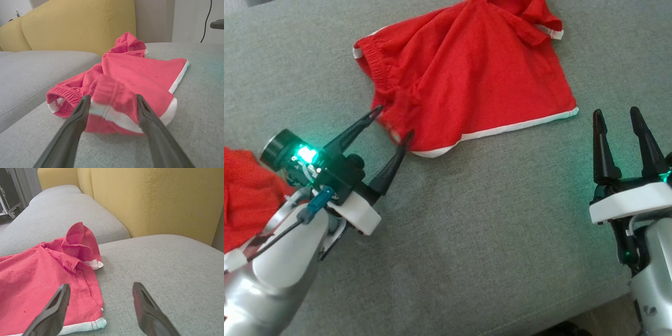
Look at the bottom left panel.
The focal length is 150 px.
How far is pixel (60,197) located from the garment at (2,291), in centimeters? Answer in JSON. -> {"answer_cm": 116}
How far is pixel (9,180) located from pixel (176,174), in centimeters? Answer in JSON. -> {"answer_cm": 298}
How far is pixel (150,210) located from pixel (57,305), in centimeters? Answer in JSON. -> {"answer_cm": 51}
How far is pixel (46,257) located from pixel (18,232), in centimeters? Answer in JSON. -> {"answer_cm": 44}
